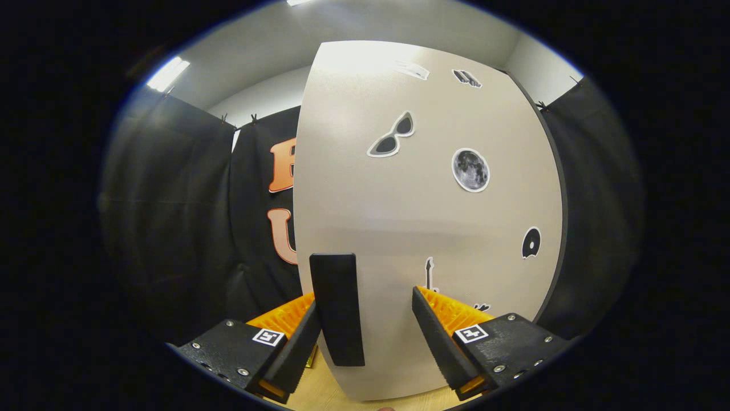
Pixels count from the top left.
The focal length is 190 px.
From the camera, how far is point (286,119)?
A: 79 centimetres B: 43 centimetres

A

quick check: point (271,246) or point (271,87) closer to cam?
A: point (271,246) B: point (271,87)

A

Point (271,216) is how far from the camera?
A: 279 centimetres B: 77 centimetres C: 41 centimetres D: 147 centimetres

B

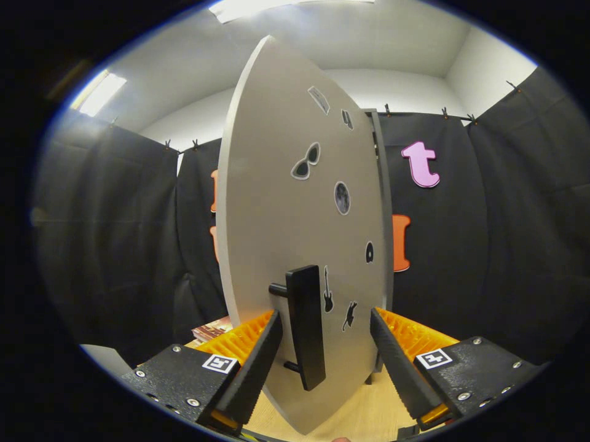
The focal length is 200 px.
From the camera, how far is point (400,166)?
A: 87 centimetres B: 159 centimetres

A

quick check: point (399,152) or point (160,170) closer to cam?
A: point (399,152) B: point (160,170)

A

Point (398,257) is how far from the camera?
A: 85 centimetres B: 142 centimetres

A

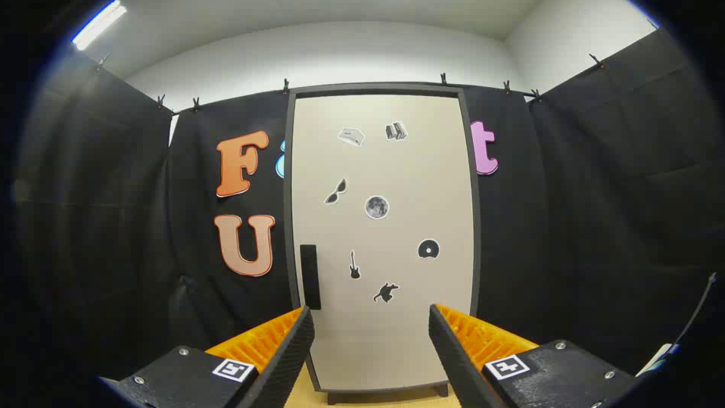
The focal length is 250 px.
From the camera, how far is the shoe cabinet at (382,242)?
A: 90 centimetres B: 46 centimetres

B

quick check: point (539,145) or point (453,154) closer to cam?
A: point (453,154) B: point (539,145)

A

Point (548,117) is how far from the camera?
A: 169 centimetres B: 90 centimetres

B

